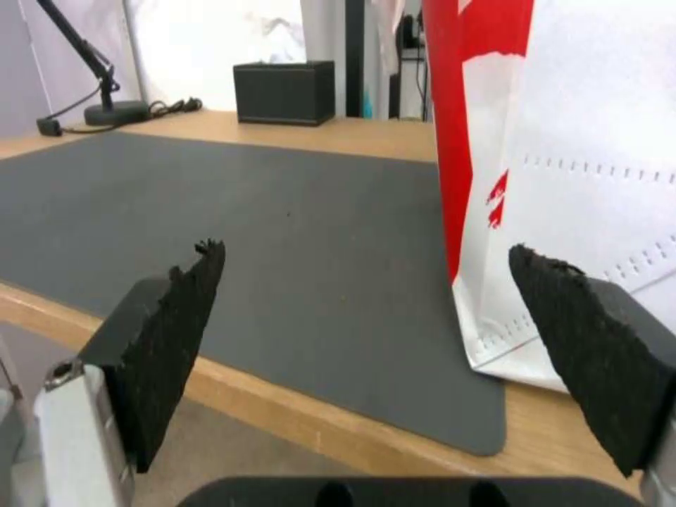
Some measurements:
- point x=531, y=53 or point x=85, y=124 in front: point x=531, y=53
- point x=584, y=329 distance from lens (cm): 9.1
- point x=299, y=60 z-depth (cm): 78.3
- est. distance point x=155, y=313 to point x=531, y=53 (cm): 18.3
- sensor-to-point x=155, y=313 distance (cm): 8.5
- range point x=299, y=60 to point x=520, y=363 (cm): 72.1
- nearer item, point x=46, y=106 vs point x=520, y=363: point x=520, y=363
